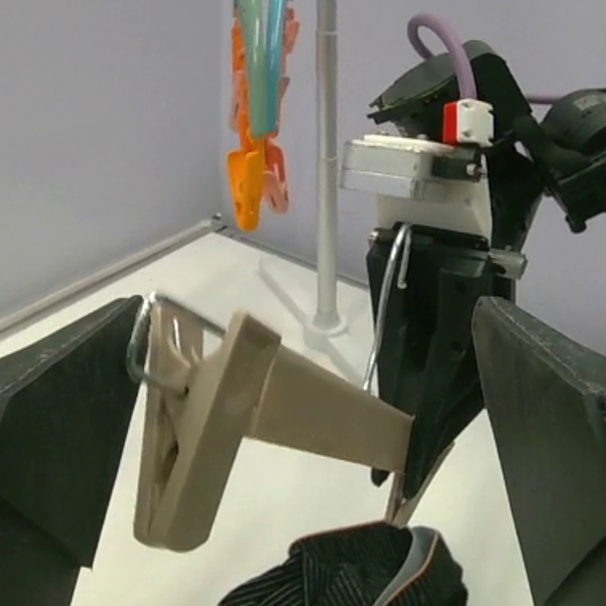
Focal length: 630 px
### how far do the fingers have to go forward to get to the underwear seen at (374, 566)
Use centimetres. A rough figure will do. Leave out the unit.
3

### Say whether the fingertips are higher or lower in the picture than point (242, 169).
lower

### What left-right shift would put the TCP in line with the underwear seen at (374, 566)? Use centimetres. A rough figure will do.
right by 4

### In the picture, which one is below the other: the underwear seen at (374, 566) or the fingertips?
the underwear seen at (374, 566)

